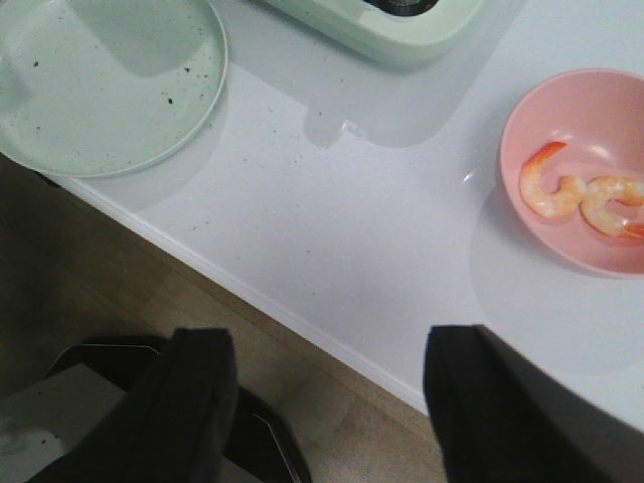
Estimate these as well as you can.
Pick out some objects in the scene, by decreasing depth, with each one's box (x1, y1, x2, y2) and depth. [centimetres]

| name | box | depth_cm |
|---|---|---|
| light green plate | [0, 0, 227, 177] | 37.3 |
| shrimp | [581, 176, 644, 239] | 33.8 |
| shrimp | [519, 141, 586, 218] | 33.5 |
| pink bowl | [499, 68, 644, 278] | 33.3 |
| light green appliance | [264, 0, 486, 66] | 32.4 |

